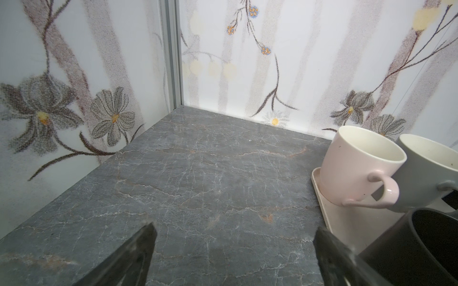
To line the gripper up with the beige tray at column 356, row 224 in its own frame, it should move 172 millimeters right and 109 millimeters down.
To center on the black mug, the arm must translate right.
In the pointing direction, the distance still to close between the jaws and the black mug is 12 millimeters.
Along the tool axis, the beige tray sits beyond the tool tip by 86 millimeters.
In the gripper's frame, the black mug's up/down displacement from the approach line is 44 millimeters down.
